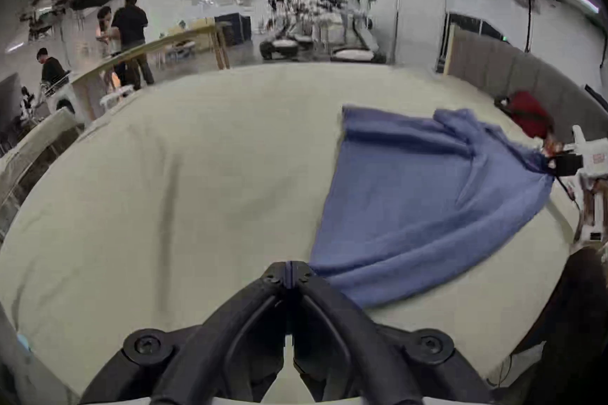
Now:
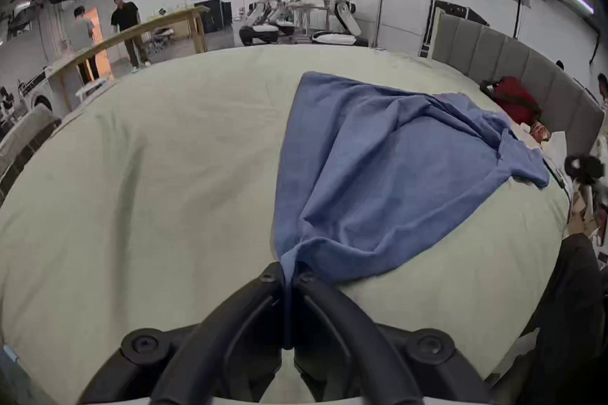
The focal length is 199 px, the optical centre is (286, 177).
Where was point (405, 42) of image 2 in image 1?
[422, 56]
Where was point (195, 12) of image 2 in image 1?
[217, 27]
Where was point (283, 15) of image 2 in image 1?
[302, 30]
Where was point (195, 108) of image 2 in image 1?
[228, 126]
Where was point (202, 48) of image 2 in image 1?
[224, 61]
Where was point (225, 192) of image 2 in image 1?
[263, 206]
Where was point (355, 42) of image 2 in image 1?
[373, 58]
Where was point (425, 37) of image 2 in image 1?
[441, 51]
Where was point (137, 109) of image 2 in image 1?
[169, 123]
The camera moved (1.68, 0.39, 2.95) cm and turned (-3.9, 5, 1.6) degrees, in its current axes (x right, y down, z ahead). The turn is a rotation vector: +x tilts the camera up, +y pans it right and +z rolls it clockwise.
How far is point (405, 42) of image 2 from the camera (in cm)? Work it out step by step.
In image 1: (422, 56)
Lens distortion: too large to triangulate
Depth ≈ 211.7 cm
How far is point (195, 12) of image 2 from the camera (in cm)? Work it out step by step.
In image 1: (217, 27)
Lens distortion: too large to triangulate
Depth ≈ 113.7 cm
